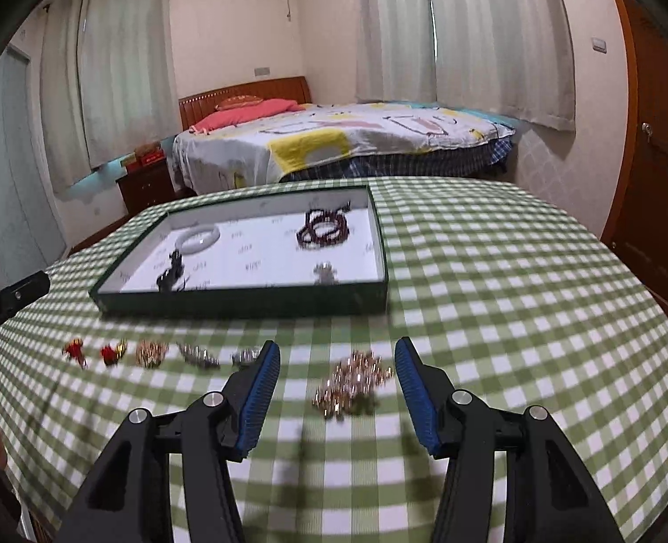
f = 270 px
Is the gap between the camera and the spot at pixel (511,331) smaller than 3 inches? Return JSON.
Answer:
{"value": false}
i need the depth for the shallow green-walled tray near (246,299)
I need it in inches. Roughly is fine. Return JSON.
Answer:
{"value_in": 8}
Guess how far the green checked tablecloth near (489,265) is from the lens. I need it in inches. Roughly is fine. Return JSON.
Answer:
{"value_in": 10}
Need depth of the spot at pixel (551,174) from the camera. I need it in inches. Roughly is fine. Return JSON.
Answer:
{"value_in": 44}
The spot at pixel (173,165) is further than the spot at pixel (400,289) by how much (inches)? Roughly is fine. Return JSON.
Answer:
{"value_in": 71}
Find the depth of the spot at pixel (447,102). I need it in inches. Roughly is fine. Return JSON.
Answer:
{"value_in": 55}
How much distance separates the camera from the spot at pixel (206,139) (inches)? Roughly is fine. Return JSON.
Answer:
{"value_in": 43}
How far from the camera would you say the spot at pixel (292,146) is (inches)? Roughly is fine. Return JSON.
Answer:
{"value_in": 23}
